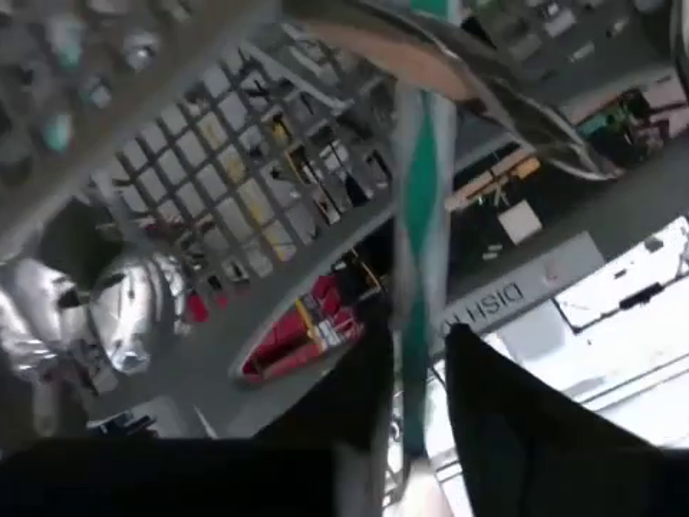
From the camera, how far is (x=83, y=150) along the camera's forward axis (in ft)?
0.279

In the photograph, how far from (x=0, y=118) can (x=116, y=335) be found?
0.288 feet

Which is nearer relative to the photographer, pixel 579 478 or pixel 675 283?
pixel 579 478

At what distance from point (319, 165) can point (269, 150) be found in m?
0.019

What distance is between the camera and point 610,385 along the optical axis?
9.661 ft

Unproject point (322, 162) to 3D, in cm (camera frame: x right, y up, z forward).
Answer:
(-0.7, 3.3, 16.0)

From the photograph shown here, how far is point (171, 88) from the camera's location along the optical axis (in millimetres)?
79

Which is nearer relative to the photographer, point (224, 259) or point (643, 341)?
point (224, 259)

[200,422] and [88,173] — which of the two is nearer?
[88,173]

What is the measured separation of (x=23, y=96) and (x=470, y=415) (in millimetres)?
100

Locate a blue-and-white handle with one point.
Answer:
(424, 246)

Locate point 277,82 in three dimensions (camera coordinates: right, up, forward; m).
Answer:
(-0.023, 0.060, 0.160)

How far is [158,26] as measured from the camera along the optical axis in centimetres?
7.8

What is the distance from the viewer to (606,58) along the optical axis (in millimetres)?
131

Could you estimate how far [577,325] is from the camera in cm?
289.1

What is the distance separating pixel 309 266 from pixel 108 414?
11.3cm

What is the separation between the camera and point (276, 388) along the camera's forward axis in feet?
0.574

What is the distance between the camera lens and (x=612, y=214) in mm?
135
